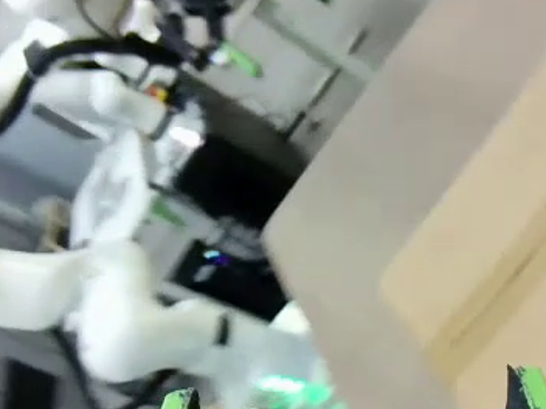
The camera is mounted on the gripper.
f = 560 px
What is the direct line distance between the spot at pixel (177,319) and the spot at pixel (162,363), in centimetres?
Looks like 6.6 cm.
Nearer to camera: the spot at pixel (390,371), or the spot at pixel (177,319)?
The spot at pixel (390,371) is nearer.
Along the viewing direction, how far away is the spot at pixel (2,214), in centimetres?
461.1 cm.
Please estimate how far the spot at pixel (239,271) lies from the spot at pixel (390,371). (Unit: centimetres)
About 164.3 cm.
